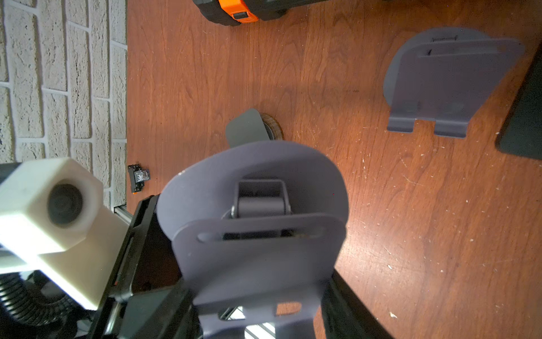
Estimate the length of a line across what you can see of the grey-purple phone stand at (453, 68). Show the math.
Physical size ≈ 10.0 cm
Edges: (447, 136), (457, 27)
Apparent size = √((457 − 447)² + (136 − 27)²) = 109 px
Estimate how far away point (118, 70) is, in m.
0.56
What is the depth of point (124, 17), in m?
0.55
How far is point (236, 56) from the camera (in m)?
0.32
